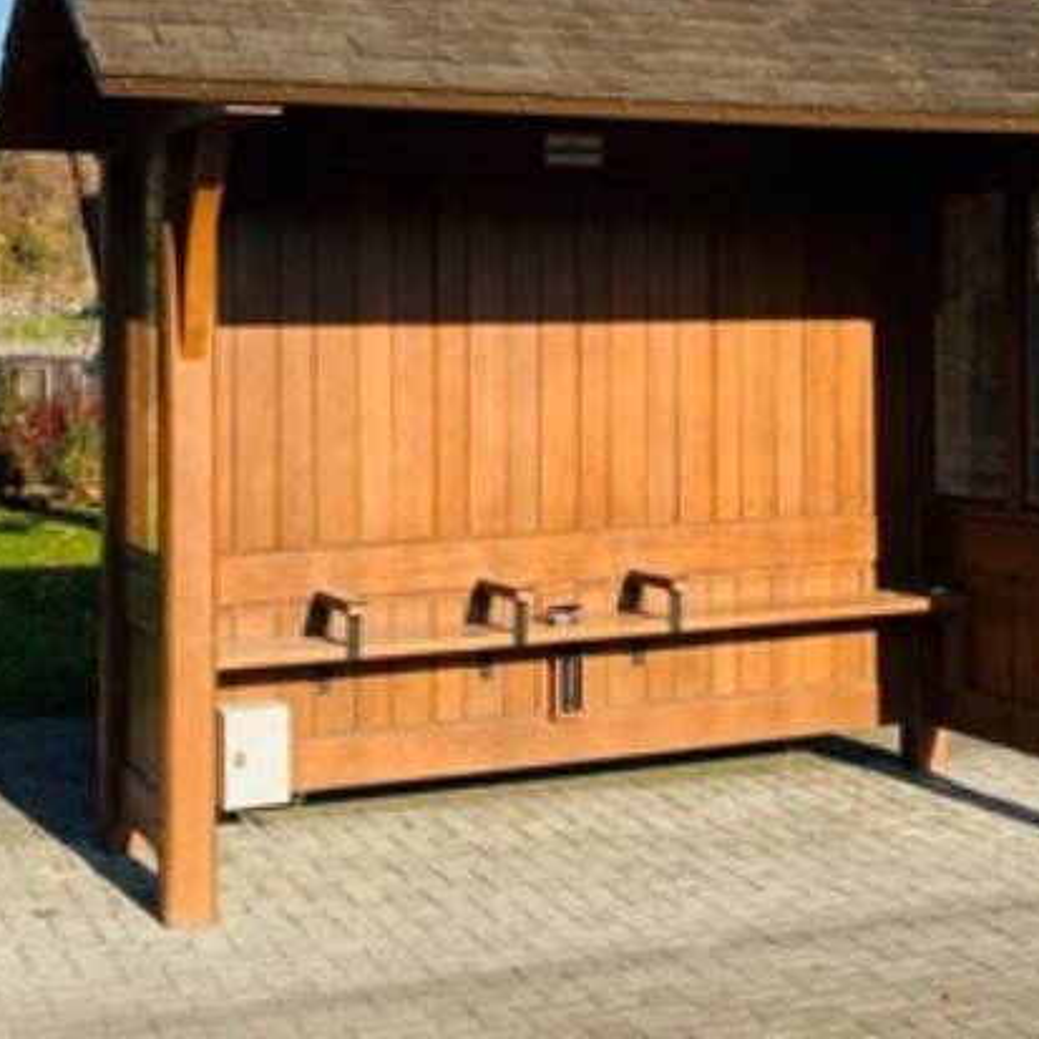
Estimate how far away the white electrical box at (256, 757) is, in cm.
746.9
